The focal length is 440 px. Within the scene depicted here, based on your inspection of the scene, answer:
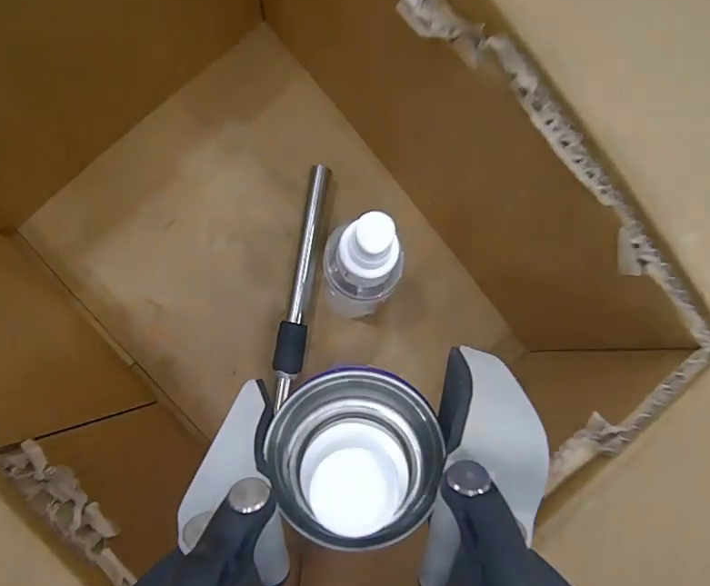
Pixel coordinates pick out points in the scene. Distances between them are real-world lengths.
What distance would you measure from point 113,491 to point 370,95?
0.781 ft

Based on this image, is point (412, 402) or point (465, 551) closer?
point (465, 551)

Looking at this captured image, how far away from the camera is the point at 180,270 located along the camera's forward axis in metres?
0.299

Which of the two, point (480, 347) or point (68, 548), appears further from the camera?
point (480, 347)

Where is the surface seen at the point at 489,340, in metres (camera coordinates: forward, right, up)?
(0.313, 0.097, -0.037)

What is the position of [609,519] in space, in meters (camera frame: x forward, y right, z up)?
(0.148, 0.095, -0.085)

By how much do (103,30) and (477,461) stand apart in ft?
0.876

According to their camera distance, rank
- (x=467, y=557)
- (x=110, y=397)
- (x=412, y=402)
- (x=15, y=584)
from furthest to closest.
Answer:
1. (x=110, y=397)
2. (x=15, y=584)
3. (x=412, y=402)
4. (x=467, y=557)

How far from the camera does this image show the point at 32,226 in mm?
293

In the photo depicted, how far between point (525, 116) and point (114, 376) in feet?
0.836

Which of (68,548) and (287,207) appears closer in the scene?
(68,548)

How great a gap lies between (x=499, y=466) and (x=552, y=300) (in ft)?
0.572

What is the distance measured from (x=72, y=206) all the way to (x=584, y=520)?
0.337 meters

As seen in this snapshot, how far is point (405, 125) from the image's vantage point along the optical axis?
250mm

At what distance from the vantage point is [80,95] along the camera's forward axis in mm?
253

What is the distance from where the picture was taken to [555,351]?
0.904ft

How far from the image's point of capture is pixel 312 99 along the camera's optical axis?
0.315 m

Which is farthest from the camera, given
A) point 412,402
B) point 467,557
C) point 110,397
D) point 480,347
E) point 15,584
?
point 480,347

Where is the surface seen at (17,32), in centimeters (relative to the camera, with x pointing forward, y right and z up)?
(20.2, -14.7, 11.4)

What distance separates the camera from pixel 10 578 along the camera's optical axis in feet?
0.432

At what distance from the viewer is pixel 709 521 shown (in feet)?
0.464

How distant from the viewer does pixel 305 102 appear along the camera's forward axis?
0.315m

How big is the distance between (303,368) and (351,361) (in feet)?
0.109
